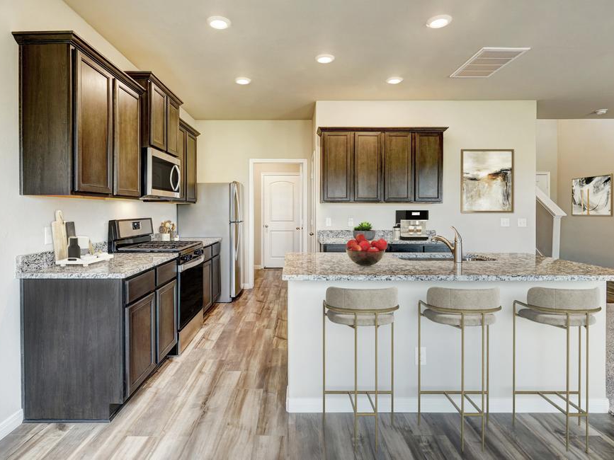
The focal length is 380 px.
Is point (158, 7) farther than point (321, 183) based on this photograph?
No

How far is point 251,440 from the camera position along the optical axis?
6.70 ft

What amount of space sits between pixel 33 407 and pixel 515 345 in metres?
2.89

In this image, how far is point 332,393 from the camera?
2.29 meters

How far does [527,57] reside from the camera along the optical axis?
3.50 m

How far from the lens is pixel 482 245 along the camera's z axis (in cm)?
496

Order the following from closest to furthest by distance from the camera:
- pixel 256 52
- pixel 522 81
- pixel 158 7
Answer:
pixel 158 7 < pixel 256 52 < pixel 522 81

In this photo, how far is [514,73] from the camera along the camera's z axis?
3.88 m

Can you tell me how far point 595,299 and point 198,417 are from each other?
92.1 inches

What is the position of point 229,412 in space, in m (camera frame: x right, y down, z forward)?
(-0.48, 1.13, 2.33)

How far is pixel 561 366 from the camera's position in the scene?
7.84 ft

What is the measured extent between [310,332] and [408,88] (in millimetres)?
3250

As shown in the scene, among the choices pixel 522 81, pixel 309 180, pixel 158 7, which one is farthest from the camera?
pixel 309 180

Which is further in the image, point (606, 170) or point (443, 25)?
point (606, 170)

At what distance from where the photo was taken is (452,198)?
495 cm

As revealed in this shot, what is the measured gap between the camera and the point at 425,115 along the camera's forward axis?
4.88 meters

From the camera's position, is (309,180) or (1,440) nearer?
(1,440)

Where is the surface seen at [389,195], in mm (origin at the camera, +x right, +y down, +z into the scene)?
(1029, -426, 4690)

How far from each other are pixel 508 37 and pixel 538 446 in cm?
296

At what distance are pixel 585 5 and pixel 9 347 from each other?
4273 millimetres

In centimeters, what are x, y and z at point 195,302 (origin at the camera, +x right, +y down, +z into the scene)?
(-111, 72, 374)

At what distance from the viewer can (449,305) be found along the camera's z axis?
6.67 feet

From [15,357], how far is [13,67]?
1.66 metres
